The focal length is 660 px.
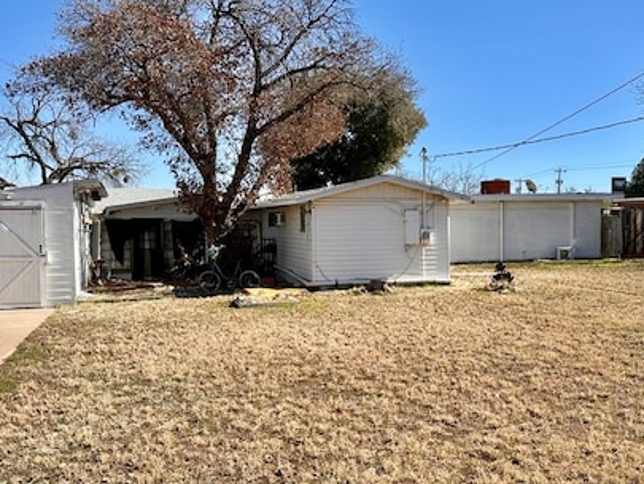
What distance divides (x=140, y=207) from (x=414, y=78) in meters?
15.0

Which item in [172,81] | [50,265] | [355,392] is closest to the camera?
[355,392]

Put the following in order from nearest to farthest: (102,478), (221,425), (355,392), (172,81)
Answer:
1. (102,478)
2. (221,425)
3. (355,392)
4. (172,81)

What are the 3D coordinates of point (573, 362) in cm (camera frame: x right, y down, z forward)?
(277, 132, 714)

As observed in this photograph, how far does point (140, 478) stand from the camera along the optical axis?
4156mm

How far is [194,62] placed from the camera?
16.3 meters

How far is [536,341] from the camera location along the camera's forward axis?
8.46 meters

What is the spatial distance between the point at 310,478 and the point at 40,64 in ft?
54.6

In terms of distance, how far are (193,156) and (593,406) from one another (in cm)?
1391

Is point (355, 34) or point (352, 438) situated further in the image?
point (355, 34)

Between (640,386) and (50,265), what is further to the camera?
(50,265)

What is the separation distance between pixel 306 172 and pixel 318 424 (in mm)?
23922

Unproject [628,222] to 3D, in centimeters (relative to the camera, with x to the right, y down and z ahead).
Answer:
(1132, -73, 2386)

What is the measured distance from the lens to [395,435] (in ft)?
16.0

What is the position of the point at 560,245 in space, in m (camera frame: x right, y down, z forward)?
(8.57, 0.14, 23.35)

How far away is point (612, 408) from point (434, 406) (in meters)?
1.47

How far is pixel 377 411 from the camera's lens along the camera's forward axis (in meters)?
5.51

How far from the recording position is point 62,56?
17.3 metres

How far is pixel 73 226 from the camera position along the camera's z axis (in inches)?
525

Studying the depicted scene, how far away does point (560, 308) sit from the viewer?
37.5 ft

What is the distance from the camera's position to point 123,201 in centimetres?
2380

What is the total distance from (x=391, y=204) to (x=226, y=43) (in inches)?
264

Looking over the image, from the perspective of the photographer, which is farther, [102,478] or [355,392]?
[355,392]
